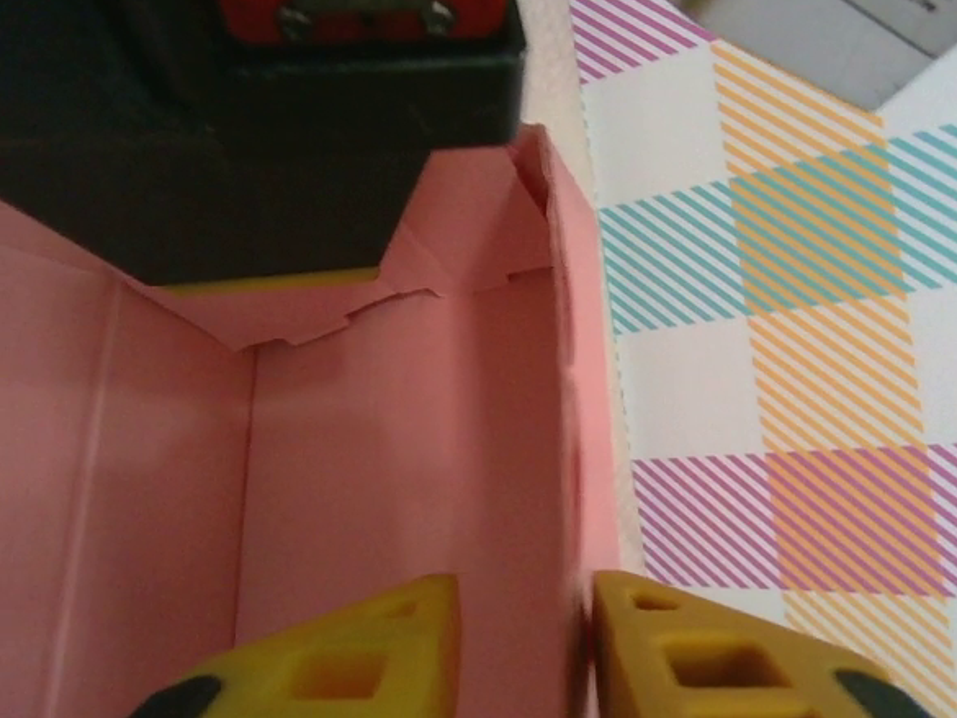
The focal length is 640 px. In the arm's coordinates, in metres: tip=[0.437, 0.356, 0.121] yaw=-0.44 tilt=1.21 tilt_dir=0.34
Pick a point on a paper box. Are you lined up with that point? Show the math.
Paper box: pixel (206, 488)
Where the gripper would land if lowered vertically: (129, 589)
Error right in the image ≈ 0.017 m
Error up in the image ≈ 0.022 m
Image right, in the arm's axes = (cos(yaw), sin(yaw)) = (cos(-0.44), sin(-0.44)) = (0.905, -0.426)
Image up, in the arm's axes = (-sin(yaw), cos(yaw)) = (0.426, 0.905)
Move = error right * image right + error up * image up = 0.017 * (0.905, -0.426) + 0.022 * (0.426, 0.905) = (0.025, 0.013) m
Goal = tip + move = (0.437, 0.356) + (0.025, 0.013) = (0.462, 0.369) m
Distance to move = sqrt(0.025^2 + 0.013^2) = 0.028 m
Lined up (within 0.02 m)? 0.028 >= 0.02, so no
